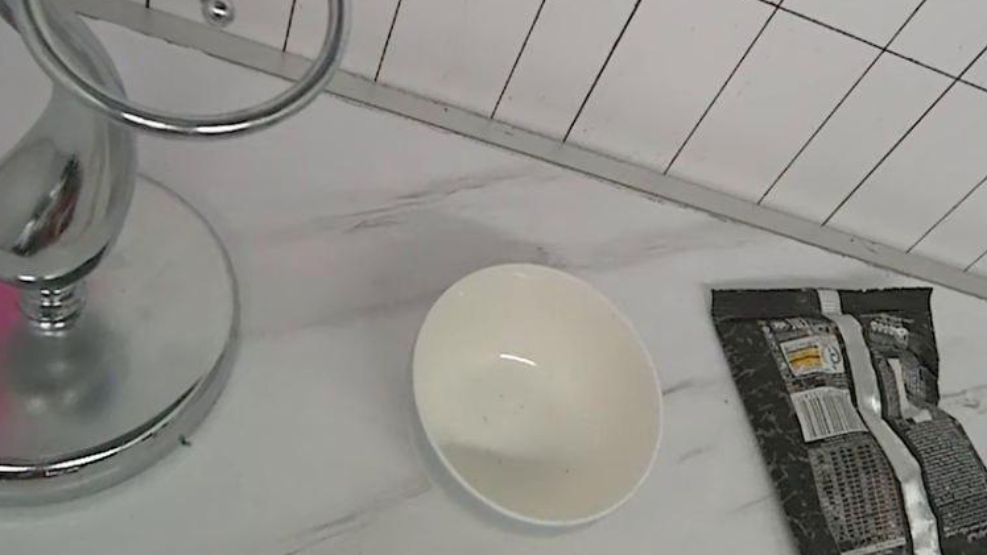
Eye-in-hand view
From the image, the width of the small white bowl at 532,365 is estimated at 4.3 inches.
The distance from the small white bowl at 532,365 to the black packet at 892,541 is 8.8 inches.
